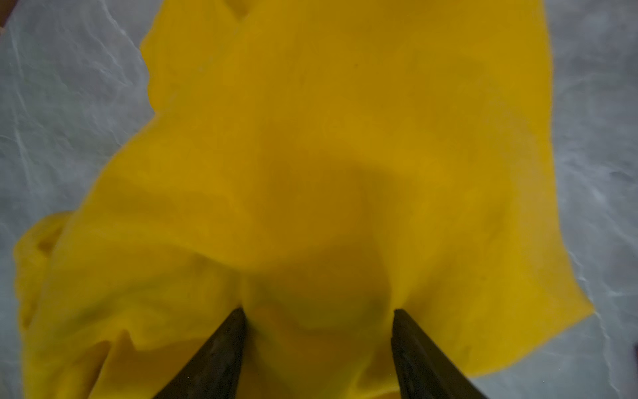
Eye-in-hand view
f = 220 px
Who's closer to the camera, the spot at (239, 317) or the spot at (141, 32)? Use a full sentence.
Measured from the camera, the closer of the spot at (239, 317) and the spot at (141, 32) is the spot at (239, 317).

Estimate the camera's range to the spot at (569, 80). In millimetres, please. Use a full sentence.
Along the camera's viewing axis, the spot at (569, 80) is 153 millimetres out.

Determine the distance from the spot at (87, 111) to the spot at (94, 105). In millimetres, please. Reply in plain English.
Straight-line distance, the spot at (87, 111) to the spot at (94, 105): 6 millimetres.

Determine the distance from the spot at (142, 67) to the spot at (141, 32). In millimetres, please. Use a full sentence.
A string stretched from the spot at (142, 67) to the spot at (141, 32) would measure 24 millimetres.

